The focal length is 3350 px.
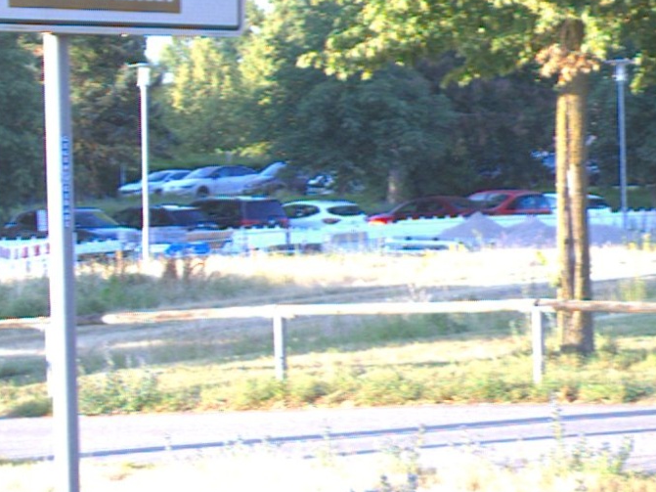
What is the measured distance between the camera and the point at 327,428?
71.5 ft

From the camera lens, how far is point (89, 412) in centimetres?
2551

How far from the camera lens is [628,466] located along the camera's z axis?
681 inches

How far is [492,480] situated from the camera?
1743 cm

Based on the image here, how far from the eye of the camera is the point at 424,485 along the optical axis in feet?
57.4

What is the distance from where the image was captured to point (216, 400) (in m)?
25.0

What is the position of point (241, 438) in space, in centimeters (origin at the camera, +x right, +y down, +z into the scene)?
(-55, 121, 2126)

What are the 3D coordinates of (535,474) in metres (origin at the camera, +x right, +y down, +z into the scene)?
(1.08, 1.19, 17.51)

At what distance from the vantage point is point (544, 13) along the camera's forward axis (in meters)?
25.7

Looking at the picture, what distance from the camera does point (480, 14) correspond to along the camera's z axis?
26102 millimetres

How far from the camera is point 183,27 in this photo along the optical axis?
1559cm
